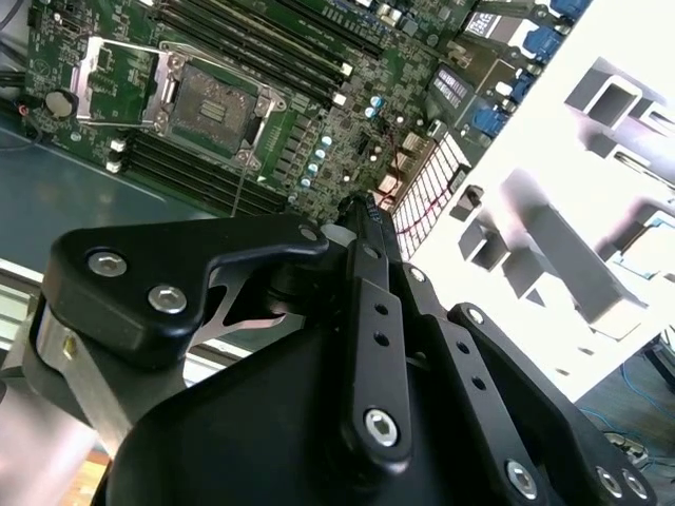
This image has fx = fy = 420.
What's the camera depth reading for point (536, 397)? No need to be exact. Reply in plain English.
I'd say 97 mm.

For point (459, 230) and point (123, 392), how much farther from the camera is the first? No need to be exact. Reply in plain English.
Depth difference is 147 mm.

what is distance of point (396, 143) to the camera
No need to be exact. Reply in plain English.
The depth is 340 mm.

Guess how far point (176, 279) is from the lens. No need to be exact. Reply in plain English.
79 mm from the camera.

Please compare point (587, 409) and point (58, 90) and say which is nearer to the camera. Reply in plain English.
That would be point (58, 90).

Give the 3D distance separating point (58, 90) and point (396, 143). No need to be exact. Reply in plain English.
roughly 273 mm

